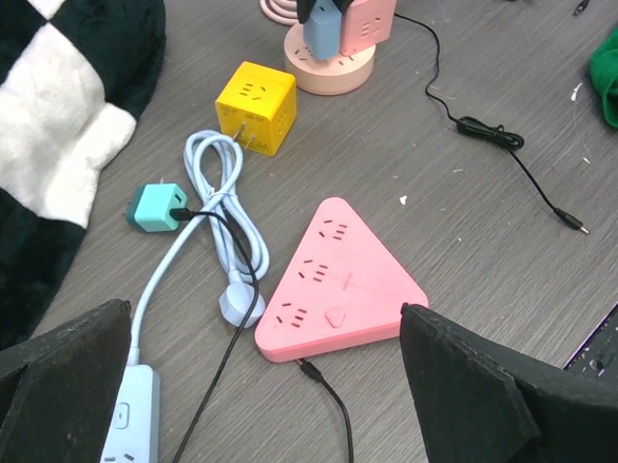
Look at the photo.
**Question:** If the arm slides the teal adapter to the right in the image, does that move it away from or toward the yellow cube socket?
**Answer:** Toward

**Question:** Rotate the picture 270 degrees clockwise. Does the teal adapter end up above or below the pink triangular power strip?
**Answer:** Below

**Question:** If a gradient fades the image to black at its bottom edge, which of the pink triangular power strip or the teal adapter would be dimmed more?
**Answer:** The pink triangular power strip

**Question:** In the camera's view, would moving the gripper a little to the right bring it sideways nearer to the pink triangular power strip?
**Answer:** Yes

